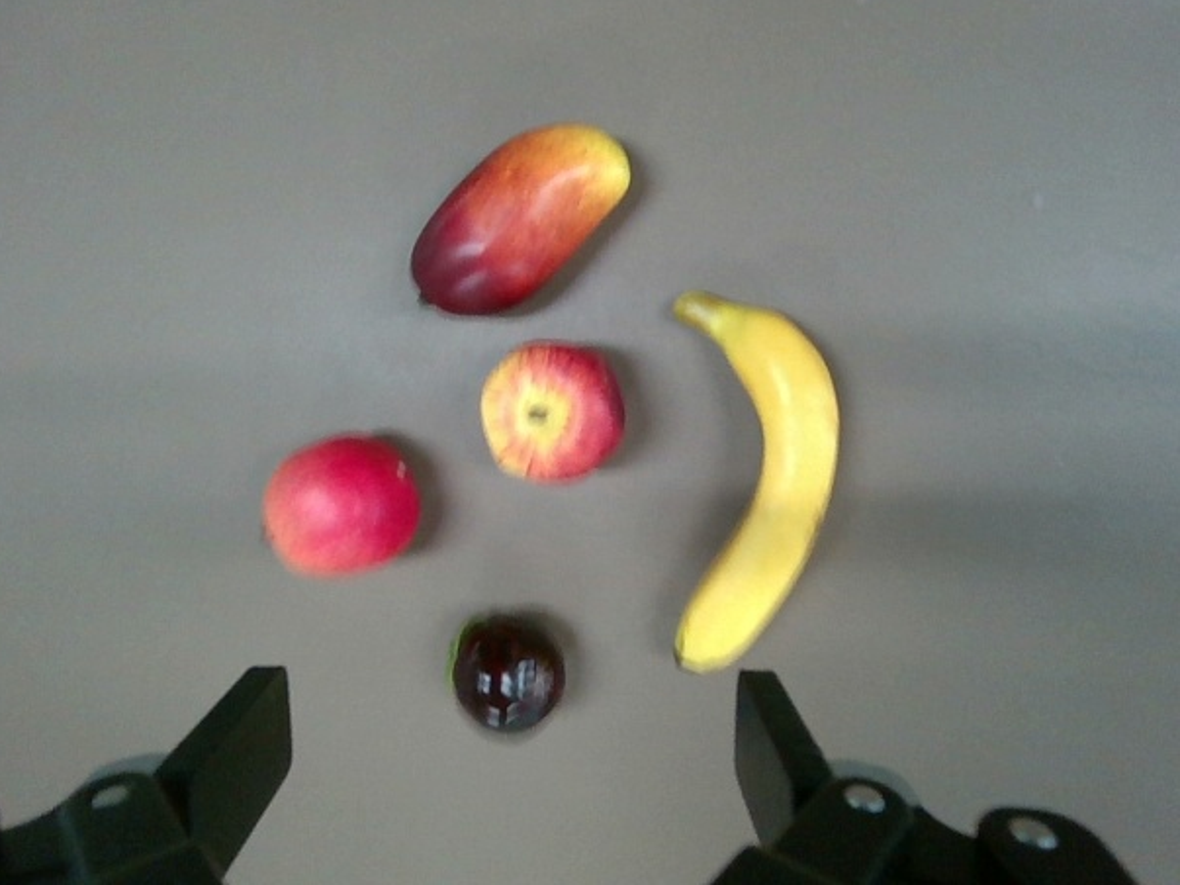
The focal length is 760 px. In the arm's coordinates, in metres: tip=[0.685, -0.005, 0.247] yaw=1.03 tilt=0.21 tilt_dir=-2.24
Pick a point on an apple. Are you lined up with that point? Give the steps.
Apple: at (550, 400)
Spot straight below the gripper: (641, 508)
Offset right in the picture ≈ -0.034 m
Offset up in the picture ≈ 0.061 m
Picture right, in the arm's axes = (cos(yaw), sin(yaw)) = (cos(1.03), sin(1.03)) = (0.515, 0.857)
Picture up, in the arm's axes = (-sin(yaw), cos(yaw)) = (-0.857, 0.515)
Move = offset right * picture right + offset up * picture up = -0.034 * (0.515, 0.857) + 0.061 * (-0.857, 0.515) = (-0.070, 0.002) m
Goal = tip + move = (0.685, -0.005) + (-0.070, 0.002) = (0.615, -0.003) m
Distance to move = sqrt((-0.070)^2 + 0.002^2) = 0.070 m
Lined up (within 0.02 m)? 0.070 >= 0.02, so no
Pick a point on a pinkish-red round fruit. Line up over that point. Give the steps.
Pinkish-red round fruit: at (343, 494)
Spot straight below the gripper: (641, 508)
Offset right in the picture ≈ -0.141 m
Offset up in the picture ≈ 0.016 m
Picture right, in the arm's axes = (cos(yaw), sin(yaw)) = (cos(1.03), sin(1.03)) = (0.515, 0.857)
Picture up, in the arm's axes = (-sin(yaw), cos(yaw)) = (-0.857, 0.515)
Move = offset right * picture right + offset up * picture up = -0.141 * (0.515, 0.857) + 0.016 * (-0.857, 0.515) = (-0.086, -0.113) m
Goal = tip + move = (0.685, -0.005) + (-0.086, -0.113) = (0.599, -0.118) m
Distance to move = sqrt((-0.086)^2 + (-0.113)^2) = 0.142 m
Lined up to begin with (within 0.02 m)? 0.142 >= 0.02, so no
